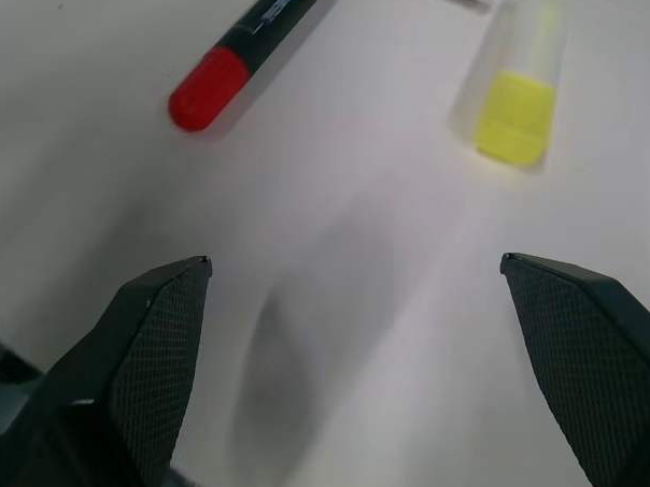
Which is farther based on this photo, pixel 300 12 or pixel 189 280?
pixel 300 12

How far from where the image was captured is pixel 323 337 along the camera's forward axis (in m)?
0.129

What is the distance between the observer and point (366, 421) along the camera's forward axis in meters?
0.119

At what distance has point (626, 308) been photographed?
0.225 ft

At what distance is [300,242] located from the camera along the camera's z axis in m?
0.141

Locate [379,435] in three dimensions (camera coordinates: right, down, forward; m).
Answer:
(0.015, 0.054, 0.118)

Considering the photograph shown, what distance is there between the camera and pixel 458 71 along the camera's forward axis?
0.599 feet

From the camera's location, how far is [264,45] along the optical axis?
0.153 m

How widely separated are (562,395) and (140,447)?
0.239 ft

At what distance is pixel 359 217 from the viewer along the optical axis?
5.80 inches

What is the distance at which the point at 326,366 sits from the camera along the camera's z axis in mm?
125

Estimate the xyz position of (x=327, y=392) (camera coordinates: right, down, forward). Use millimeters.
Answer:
(1, 43, 122)

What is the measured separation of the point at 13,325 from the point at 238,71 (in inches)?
4.09

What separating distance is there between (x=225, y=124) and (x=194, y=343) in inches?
3.71

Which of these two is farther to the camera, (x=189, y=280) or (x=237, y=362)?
(x=237, y=362)

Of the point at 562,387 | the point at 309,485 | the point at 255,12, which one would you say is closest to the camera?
the point at 562,387

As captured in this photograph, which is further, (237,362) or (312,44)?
(312,44)

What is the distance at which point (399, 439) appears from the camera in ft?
0.387

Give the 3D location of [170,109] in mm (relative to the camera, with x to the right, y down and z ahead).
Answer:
(-50, -44, 137)

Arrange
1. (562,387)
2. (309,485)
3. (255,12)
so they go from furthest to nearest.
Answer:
(255,12) → (309,485) → (562,387)

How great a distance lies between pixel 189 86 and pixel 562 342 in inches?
4.98

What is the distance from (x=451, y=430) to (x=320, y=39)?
154 millimetres
